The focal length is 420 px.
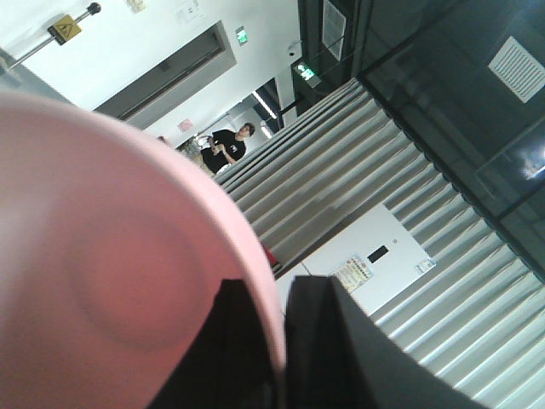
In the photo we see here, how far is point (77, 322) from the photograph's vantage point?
0.535 feet

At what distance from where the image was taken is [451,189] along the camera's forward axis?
7.786 ft

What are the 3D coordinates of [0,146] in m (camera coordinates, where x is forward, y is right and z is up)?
(0.120, -0.078, 0.014)

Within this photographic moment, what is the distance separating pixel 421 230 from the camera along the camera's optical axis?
2.319 meters

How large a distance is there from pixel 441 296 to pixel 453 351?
0.880 feet

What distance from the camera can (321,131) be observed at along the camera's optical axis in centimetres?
264.5

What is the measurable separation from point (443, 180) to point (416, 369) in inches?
98.81

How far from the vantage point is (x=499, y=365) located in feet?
6.715

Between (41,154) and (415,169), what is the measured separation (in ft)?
8.158

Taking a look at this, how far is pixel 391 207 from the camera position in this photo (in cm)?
238.8

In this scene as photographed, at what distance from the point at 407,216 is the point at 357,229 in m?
0.366

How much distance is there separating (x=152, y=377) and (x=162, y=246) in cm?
5.1

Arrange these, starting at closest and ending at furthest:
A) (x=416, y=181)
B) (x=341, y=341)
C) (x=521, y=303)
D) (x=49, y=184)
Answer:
1. (x=341, y=341)
2. (x=49, y=184)
3. (x=521, y=303)
4. (x=416, y=181)

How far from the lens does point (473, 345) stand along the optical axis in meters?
2.083

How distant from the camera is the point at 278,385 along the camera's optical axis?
0.299ft

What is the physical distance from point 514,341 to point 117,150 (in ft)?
7.887

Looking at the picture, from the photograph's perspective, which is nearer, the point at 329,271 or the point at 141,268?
the point at 141,268

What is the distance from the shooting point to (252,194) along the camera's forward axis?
253.8cm

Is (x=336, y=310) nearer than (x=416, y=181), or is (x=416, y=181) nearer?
(x=336, y=310)

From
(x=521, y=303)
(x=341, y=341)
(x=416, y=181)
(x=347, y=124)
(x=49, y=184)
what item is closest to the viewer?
(x=341, y=341)

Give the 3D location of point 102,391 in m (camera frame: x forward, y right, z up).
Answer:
(0.159, -0.065, -0.074)

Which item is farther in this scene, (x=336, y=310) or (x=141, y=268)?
(x=141, y=268)

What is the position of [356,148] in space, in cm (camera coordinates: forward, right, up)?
(254.0, 49.2, 28.7)
